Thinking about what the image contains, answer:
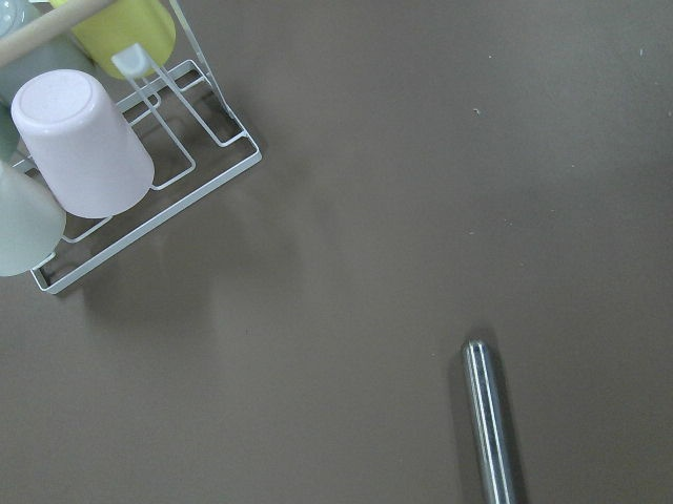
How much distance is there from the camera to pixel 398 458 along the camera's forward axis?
0.378m

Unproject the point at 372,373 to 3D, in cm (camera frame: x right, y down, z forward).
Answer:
(2.9, 9.6, 39.7)

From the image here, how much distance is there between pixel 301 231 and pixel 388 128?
0.428 ft

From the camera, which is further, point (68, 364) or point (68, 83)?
point (68, 364)

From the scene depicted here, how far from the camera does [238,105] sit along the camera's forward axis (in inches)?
18.93

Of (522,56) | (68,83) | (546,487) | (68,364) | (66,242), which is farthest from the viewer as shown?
(522,56)

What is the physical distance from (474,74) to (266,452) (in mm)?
393

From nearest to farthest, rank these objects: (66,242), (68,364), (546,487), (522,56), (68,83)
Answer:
(68,83), (546,487), (68,364), (66,242), (522,56)

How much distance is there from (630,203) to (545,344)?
0.498ft

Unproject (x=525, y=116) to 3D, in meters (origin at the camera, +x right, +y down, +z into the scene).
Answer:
(0.177, -0.131, 0.460)

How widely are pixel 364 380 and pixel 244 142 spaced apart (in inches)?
9.70

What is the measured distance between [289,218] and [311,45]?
18.9 centimetres

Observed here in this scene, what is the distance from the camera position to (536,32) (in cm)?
48.7

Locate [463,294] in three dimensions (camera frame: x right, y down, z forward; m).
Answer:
(0.106, 0.034, 0.413)

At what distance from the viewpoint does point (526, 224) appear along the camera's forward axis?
42.8cm

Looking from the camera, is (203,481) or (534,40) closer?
(203,481)

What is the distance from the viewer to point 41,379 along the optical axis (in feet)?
1.347

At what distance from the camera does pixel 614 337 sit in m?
0.396

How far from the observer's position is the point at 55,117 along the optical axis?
29.9 cm

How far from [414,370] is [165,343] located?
0.210 meters

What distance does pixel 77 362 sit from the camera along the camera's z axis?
41.3 centimetres

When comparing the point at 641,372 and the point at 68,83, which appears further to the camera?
the point at 641,372

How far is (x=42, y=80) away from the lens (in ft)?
1.015
